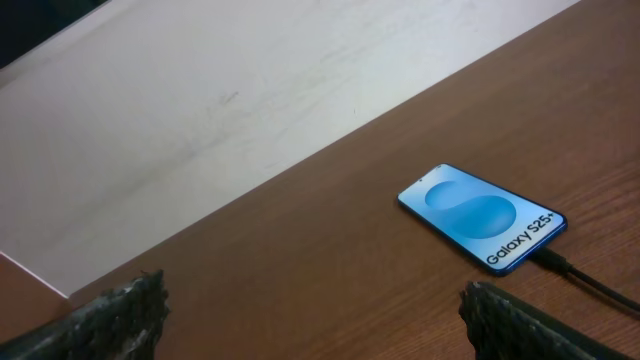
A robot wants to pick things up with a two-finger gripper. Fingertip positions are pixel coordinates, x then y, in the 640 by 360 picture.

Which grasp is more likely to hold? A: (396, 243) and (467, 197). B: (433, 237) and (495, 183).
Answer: B

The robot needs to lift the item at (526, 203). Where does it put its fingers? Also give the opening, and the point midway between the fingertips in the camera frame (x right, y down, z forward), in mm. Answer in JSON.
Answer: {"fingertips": [[431, 236], [499, 185]], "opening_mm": 90, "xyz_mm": [149, 30, 332]}

